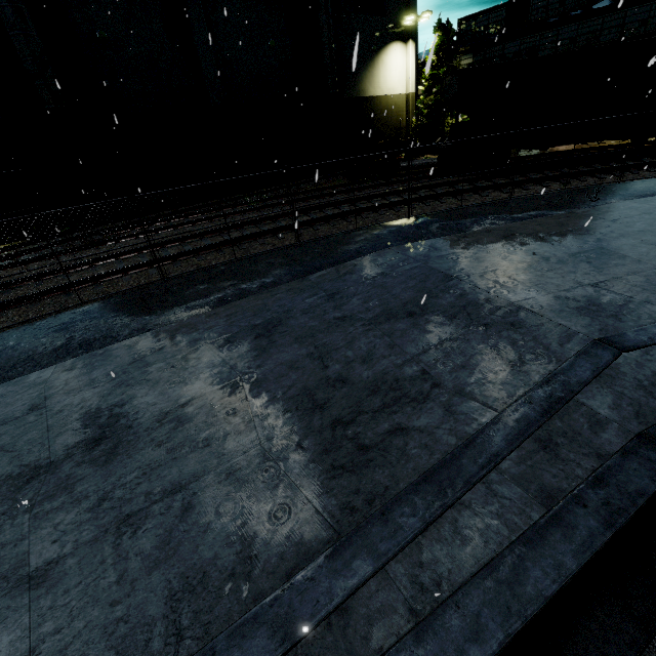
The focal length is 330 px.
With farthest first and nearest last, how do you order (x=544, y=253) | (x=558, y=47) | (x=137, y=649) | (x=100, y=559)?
(x=558, y=47), (x=544, y=253), (x=100, y=559), (x=137, y=649)

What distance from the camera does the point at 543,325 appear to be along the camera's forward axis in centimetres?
455

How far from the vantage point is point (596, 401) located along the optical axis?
10.9ft

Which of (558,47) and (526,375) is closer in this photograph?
(526,375)

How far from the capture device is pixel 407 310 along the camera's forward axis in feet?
17.7

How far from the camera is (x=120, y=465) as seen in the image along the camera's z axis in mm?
3371

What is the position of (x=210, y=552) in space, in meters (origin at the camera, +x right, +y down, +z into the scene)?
(-0.91, 1.74, 2.53)

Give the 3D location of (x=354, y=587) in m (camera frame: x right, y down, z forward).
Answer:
(0.18, 1.75, 2.21)

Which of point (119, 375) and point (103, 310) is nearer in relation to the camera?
point (119, 375)

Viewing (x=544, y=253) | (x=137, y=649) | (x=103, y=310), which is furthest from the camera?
(x=103, y=310)

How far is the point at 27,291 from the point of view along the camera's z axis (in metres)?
8.91

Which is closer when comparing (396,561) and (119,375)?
(396,561)

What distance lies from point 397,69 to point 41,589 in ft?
123

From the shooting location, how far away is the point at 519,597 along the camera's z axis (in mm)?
2062

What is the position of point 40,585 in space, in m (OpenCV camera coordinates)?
(-2.18, 1.95, 2.48)

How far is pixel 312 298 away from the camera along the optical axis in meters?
6.23

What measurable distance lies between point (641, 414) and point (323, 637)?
3.39 meters

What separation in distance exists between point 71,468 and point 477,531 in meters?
3.91

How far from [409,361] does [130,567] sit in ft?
11.1

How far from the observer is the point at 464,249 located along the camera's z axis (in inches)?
294

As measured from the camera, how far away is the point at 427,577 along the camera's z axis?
2.23 metres

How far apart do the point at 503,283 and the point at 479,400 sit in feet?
10.3

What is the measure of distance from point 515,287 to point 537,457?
3.55m
